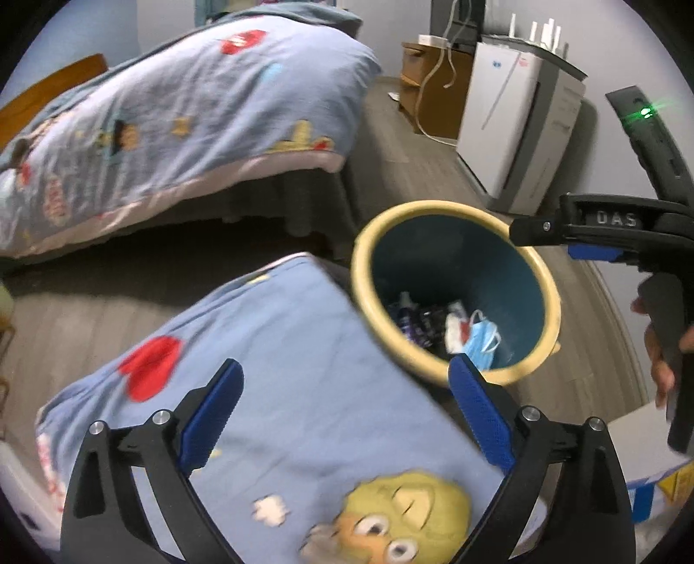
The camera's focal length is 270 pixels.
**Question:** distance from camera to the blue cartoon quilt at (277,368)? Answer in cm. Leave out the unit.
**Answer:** 23.6

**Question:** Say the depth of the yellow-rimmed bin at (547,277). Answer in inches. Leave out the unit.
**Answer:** 10.7

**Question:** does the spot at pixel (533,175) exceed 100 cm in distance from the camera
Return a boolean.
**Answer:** False

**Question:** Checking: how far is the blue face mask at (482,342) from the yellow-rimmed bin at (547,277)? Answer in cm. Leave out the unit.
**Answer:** 12.8

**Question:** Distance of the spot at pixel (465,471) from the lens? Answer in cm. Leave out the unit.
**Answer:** 17.4

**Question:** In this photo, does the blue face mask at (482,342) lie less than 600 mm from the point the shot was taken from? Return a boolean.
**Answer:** True

